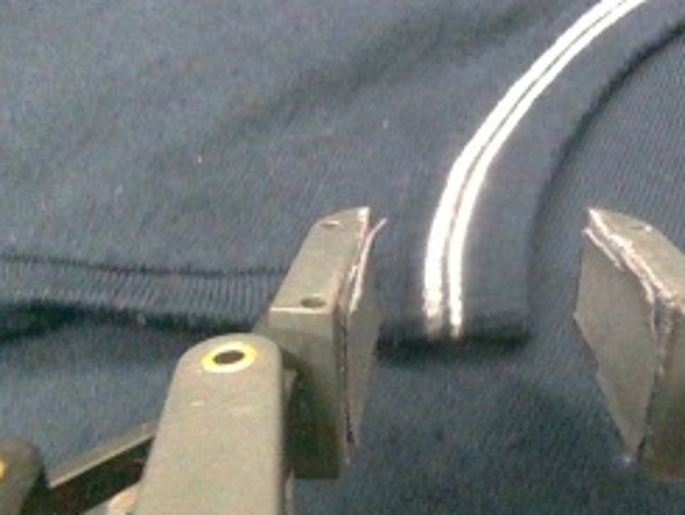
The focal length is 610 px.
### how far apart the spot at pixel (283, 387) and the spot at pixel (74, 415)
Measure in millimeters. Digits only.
76

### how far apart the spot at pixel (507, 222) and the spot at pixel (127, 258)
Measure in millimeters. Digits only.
86

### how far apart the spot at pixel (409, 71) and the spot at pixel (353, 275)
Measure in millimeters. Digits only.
109

